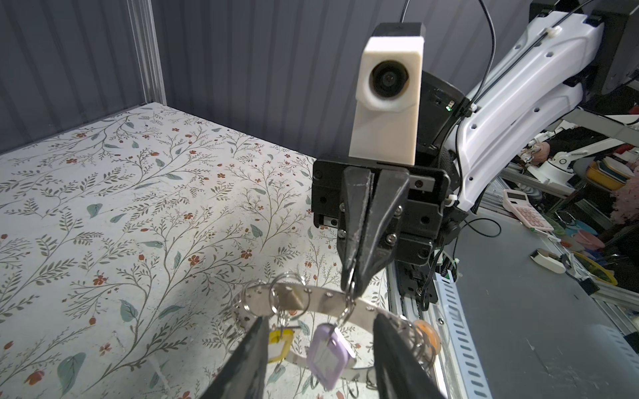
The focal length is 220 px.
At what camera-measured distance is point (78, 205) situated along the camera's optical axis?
354 mm

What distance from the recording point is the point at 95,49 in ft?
1.668

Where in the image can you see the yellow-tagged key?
[278, 346]

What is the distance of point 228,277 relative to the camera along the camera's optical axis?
33.4cm

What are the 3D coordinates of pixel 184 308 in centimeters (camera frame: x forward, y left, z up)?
(29.0, 17.4, -13.1)

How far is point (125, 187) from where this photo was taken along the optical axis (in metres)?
0.405

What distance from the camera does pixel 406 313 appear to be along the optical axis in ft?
1.214

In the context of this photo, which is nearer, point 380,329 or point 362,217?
point 380,329

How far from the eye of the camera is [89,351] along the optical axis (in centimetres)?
23.6

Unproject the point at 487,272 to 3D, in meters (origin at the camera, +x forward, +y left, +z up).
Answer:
(0.493, -0.369, -0.150)

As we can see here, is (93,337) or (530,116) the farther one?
(530,116)

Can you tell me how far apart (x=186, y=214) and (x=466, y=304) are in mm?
530

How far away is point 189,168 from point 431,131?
0.473m

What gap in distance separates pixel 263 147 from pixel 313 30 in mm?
299

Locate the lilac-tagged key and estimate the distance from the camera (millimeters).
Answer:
[328,359], 110 millimeters

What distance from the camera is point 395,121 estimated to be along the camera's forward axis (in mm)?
157

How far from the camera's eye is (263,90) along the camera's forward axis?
63.9 cm

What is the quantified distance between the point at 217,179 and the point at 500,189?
0.970 m

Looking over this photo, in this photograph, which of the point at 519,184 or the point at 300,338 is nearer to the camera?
the point at 300,338
